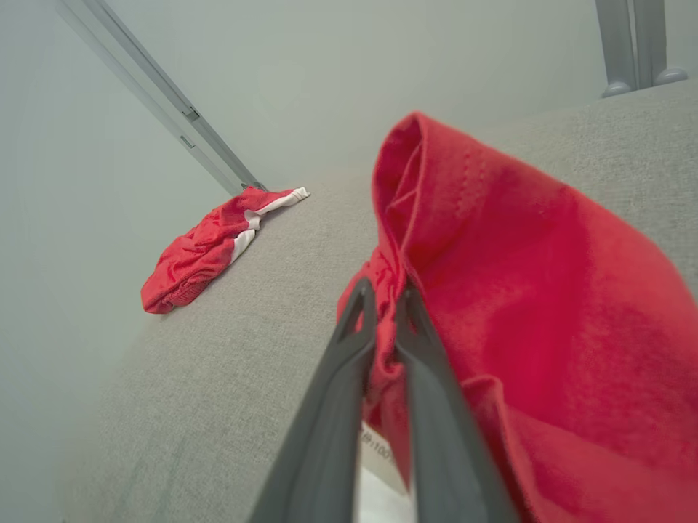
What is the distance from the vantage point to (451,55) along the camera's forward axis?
0.600 m

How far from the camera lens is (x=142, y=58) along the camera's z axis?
94.7cm

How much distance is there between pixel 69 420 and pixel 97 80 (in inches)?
30.08

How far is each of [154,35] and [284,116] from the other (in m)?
0.374

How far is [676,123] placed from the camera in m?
0.221

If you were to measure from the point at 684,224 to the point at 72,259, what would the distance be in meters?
1.009

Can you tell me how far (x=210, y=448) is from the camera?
0.262m

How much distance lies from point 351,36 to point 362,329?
0.723 meters

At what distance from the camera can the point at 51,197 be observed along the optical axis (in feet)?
2.570

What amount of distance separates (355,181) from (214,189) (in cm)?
73.6

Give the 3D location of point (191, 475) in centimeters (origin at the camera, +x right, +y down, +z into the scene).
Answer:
(-11.1, 15.2, 25.8)

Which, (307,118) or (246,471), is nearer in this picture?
(246,471)

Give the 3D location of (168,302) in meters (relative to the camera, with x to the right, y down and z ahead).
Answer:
(-0.225, 0.052, 0.462)

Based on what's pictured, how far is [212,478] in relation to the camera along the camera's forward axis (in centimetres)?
24.3

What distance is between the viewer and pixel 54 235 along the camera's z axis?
0.788 meters

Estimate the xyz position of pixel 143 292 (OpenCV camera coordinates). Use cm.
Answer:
(-26.7, 4.0, 48.2)

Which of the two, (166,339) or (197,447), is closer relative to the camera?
(197,447)

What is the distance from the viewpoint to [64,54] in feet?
2.582

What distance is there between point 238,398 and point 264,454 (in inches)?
2.30

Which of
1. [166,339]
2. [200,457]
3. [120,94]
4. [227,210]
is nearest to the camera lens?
[200,457]

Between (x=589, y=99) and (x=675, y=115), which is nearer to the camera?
(x=675, y=115)

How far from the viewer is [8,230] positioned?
0.733 meters

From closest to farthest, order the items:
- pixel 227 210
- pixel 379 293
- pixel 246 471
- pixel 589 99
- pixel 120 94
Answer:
1. pixel 379 293
2. pixel 246 471
3. pixel 227 210
4. pixel 589 99
5. pixel 120 94
